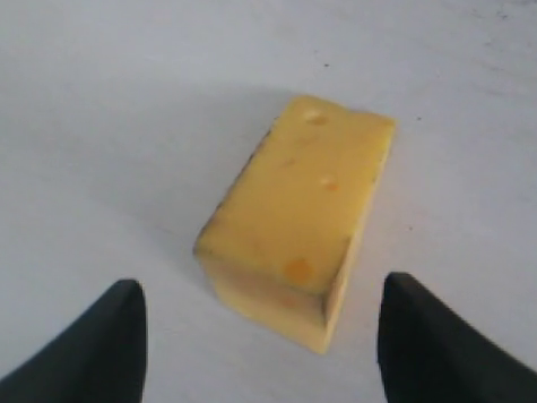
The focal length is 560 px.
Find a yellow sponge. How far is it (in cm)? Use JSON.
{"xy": [296, 219], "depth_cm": 13.1}
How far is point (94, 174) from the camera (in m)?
0.189
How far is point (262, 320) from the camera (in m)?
0.158
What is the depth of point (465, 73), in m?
0.164
